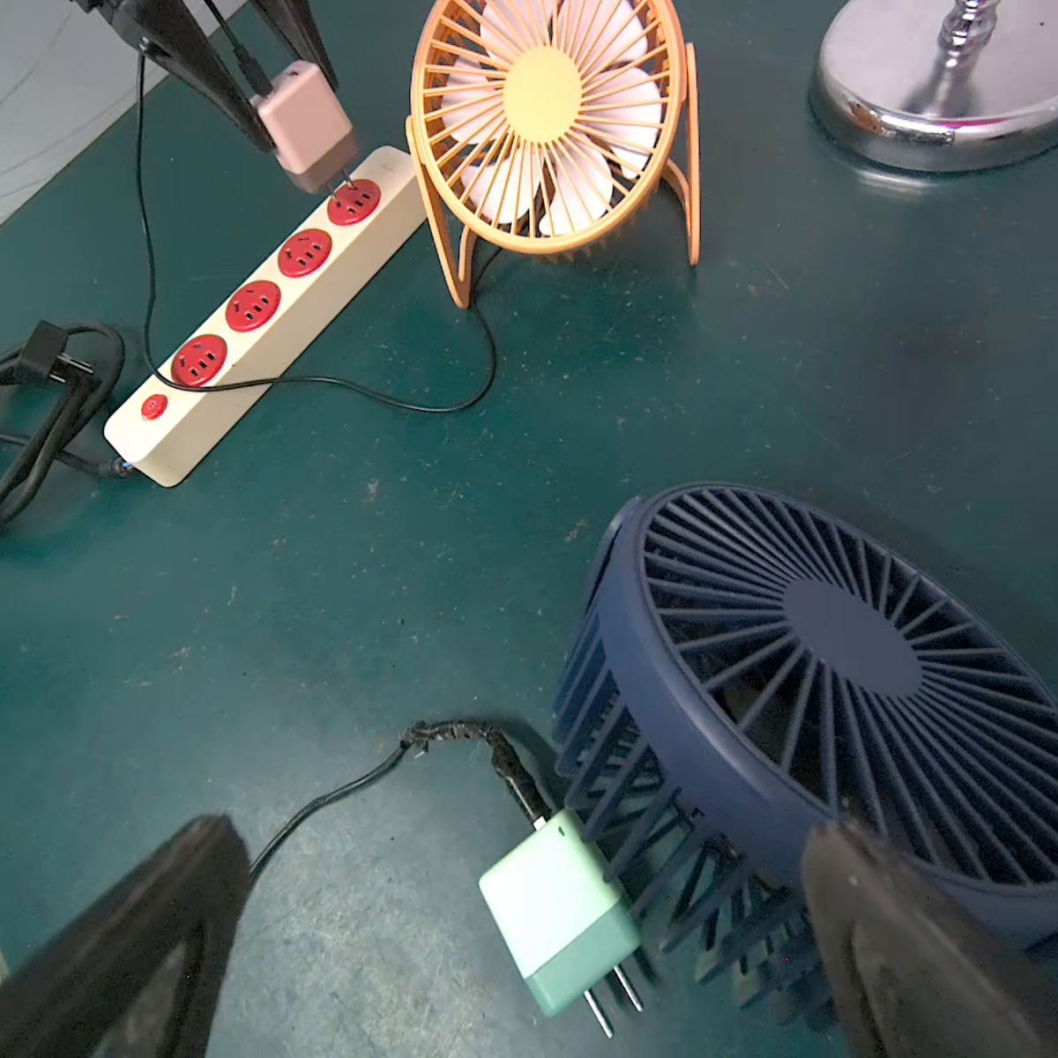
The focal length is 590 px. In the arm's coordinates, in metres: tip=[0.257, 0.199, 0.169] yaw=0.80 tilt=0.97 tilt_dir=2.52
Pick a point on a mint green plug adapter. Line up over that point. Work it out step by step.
Mint green plug adapter: at (560, 915)
Spot straight below the gripper: (592, 859)
Gap right in the picture ≈ -0.012 m
Gap up in the picture ≈ -0.016 m
Picture right, in the arm's axes = (cos(yaw), sin(yaw)) = (cos(0.80), sin(0.80)) = (0.697, 0.717)
Picture up, in the arm's axes = (-sin(yaw), cos(yaw)) = (-0.717, 0.697)
Move = gap right * picture right + gap up * picture up = -0.012 * (0.697, 0.717) + (-0.016) * (-0.717, 0.697) = (0.003, -0.020) m
Goal = tip + move = (0.257, 0.199) + (0.003, -0.020) = (0.260, 0.179) m
Length of the move = sqrt(0.003^2 + (-0.020)^2) = 0.02022 m
Already lined up (within 0.02 m)? 0.02022 >= 0.02, so no
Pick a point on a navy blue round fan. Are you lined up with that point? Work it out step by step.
Navy blue round fan: at (848, 659)
Spot straight below the gripper: (592, 859)
Gap right in the picture ≈ 0.078 m
Gap up in the picture ≈ 0.046 m
Picture right, in the arm's axes = (cos(yaw), sin(yaw)) = (cos(0.80), sin(0.80)) = (0.697, 0.717)
Picture up, in the arm's axes = (-sin(yaw), cos(yaw)) = (-0.717, 0.697)
Move = gap right * picture right + gap up * picture up = 0.078 * (0.697, 0.717) + 0.046 * (-0.717, 0.697) = (0.021, 0.088) m
Goal = tip + move = (0.257, 0.199) + (0.021, 0.088) = (0.278, 0.287) m
Length of the move = sqrt(0.021^2 + 0.088^2) = 0.090 m
Lined up (within 0.02 m)? 0.090 >= 0.02, so no
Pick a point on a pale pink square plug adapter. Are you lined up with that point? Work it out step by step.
Pale pink square plug adapter: at (304, 127)
Spot straight below the gripper: (592, 859)
Gap right in the picture ≈ -0.124 m
Gap up in the picture ≈ 0.309 m
Picture right, in the arm's axes = (cos(yaw), sin(yaw)) = (cos(0.80), sin(0.80)) = (0.697, 0.717)
Picture up, in the arm's axes = (-sin(yaw), cos(yaw)) = (-0.717, 0.697)
Move = gap right * picture right + gap up * picture up = -0.124 * (0.697, 0.717) + 0.309 * (-0.717, 0.697) = (-0.308, 0.126) m
Goal = tip + move = (0.257, 0.199) + (-0.308, 0.126) = (-0.051, 0.325) m
Length of the move = sqrt((-0.308)^2 + 0.126^2) = 0.333 m
Lined up (within 0.02 m)? 0.333 >= 0.02, so no
